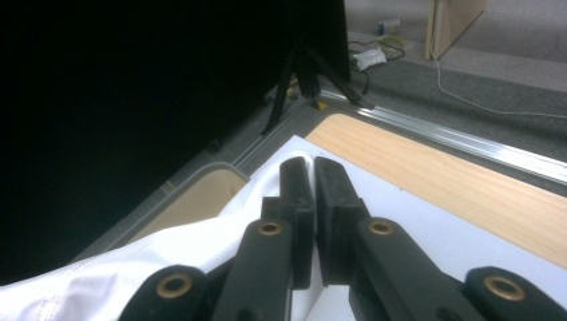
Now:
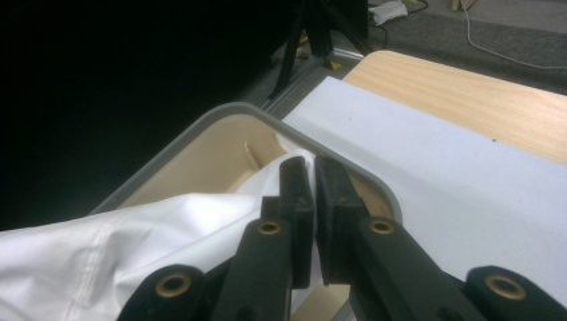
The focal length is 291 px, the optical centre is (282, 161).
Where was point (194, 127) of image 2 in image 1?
[191, 179]
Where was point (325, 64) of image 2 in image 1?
[313, 104]
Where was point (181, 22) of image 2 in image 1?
[184, 70]
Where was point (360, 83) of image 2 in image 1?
[319, 140]
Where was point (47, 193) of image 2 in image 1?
[55, 220]
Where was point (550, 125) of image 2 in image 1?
[442, 178]
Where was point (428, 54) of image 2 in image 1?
[404, 97]
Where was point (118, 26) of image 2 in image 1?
[129, 75]
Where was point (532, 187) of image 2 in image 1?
[418, 224]
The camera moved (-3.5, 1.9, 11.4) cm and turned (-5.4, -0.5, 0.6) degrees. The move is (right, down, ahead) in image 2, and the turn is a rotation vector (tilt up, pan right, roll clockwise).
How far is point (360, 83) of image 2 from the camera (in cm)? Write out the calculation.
In image 1: (319, 140)
Lens distortion: small
With the camera's turn undone = (319, 140) rotated by (5.4, 0.5, -0.6) degrees = (322, 112)
Disparity in x = 322 - 360 = -38 px
Pixels from centre = 322 - 282 = 40 px
Depth = (focal length * move right - pixels from centre * move ahead) / disparity = (291 * (-3.5) - 40 * 11.4) / (-38) = (-1018.5 - 456) / (-38) = -1474.5 / (-38) = 38.8 cm
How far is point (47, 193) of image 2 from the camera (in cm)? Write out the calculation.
In image 1: (55, 220)
Lens distortion: small
With the camera's turn undone = (55, 220) rotated by (5.4, 0.5, -0.6) degrees = (63, 194)
Disparity in x = 63 - 47 = 16 px
Pixels from centre = 63 - 282 = -219 px
Depth = (focal length * move right - pixels from centre * move ahead) / disparity = (291 * (-3.5) - (-219) * 11.4) / 16 = (-1018.5 - (-2496.6)) / 16 = 1478.1 / 16 = 92.4 cm
